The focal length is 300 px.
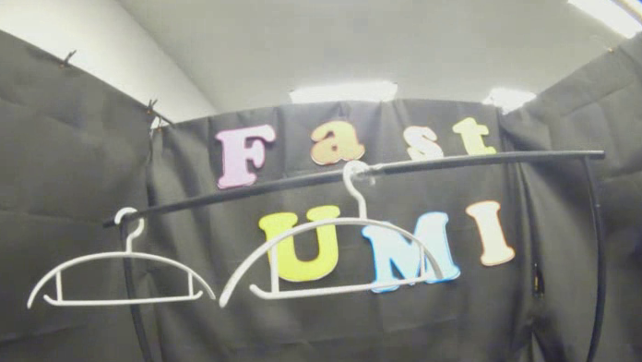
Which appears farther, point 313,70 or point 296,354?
point 313,70

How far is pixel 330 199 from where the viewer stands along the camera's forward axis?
46.48 inches

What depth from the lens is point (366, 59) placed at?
252.4 centimetres

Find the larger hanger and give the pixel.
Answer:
(338, 260)

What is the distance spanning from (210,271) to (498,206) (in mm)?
1240

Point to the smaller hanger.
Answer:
(121,279)

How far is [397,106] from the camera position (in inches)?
55.11

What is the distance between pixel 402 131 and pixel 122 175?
1285 mm

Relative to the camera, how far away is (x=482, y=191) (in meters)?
1.15

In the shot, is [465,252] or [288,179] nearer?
[288,179]

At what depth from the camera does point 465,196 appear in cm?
114.6

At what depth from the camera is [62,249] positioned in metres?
0.65

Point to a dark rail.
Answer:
(364, 171)

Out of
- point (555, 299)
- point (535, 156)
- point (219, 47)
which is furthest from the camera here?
point (219, 47)

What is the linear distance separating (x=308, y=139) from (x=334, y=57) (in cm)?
160.2

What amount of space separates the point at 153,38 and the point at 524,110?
281.7 centimetres

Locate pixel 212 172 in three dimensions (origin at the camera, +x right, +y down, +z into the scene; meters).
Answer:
(-0.499, -0.060, 1.309)

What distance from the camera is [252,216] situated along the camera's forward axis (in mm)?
1169

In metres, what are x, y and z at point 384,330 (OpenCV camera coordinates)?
(0.242, 0.611, 0.938)

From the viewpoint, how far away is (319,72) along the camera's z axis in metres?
2.75
